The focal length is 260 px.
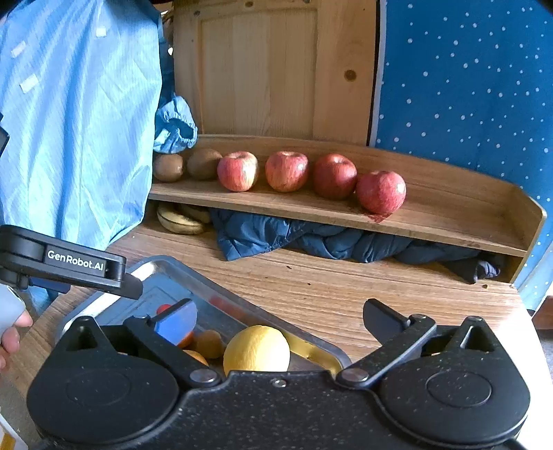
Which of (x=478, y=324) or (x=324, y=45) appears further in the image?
(x=324, y=45)

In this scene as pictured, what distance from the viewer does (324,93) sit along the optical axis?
0.348 meters

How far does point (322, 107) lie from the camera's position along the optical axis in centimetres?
36.2

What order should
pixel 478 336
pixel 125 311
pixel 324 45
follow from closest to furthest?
pixel 478 336 < pixel 125 311 < pixel 324 45

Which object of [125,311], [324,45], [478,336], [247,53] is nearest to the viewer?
[478,336]

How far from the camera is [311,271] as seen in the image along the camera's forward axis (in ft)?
1.115

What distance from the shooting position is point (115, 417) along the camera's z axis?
0.035 meters

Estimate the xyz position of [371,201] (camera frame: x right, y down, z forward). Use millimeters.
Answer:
(119, -48, 319)

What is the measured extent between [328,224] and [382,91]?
0.219 metres

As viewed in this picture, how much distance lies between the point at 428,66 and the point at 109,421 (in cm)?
44.6

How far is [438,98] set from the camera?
0.290 metres

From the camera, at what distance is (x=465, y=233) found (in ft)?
0.989

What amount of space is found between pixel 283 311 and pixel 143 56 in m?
0.455

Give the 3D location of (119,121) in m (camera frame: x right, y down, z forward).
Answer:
(-0.258, -0.188, 0.328)

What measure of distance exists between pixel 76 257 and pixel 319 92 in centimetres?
37.7

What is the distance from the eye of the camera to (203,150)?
0.402m

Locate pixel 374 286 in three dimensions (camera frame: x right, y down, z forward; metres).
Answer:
(0.122, 0.063, 0.315)

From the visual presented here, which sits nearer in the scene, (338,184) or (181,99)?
(338,184)

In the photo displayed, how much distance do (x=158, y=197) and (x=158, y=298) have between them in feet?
0.585

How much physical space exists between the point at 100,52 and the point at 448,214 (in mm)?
593

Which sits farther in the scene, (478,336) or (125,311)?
(125,311)

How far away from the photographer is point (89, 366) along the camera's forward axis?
0.048 m

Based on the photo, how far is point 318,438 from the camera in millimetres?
37
